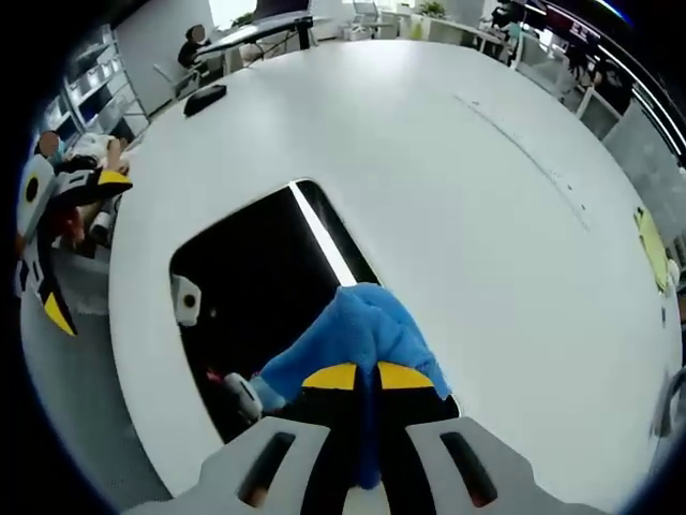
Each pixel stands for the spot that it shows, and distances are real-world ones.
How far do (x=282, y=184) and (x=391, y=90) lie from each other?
0.240m

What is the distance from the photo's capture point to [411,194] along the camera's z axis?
18.5 centimetres

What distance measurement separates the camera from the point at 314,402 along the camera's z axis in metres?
0.070

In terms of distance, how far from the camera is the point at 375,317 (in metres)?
0.122

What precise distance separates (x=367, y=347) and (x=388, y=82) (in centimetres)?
38.9

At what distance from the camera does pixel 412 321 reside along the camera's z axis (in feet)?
0.422

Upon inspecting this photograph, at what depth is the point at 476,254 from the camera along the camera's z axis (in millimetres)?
163

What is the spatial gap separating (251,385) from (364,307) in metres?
0.095

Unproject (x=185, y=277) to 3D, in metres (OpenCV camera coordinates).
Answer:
(-0.147, 0.013, 0.152)

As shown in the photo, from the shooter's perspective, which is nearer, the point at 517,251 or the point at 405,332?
the point at 405,332

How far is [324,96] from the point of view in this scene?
263 mm

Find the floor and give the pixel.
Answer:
(65,366)

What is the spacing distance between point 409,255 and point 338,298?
0.065 metres

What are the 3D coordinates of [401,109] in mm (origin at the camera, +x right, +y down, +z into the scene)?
(57, -200, 244)

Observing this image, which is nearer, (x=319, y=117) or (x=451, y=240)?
(x=451, y=240)

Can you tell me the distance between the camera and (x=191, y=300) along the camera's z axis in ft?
0.474

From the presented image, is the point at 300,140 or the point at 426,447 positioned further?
the point at 300,140

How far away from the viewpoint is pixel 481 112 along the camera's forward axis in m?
0.260
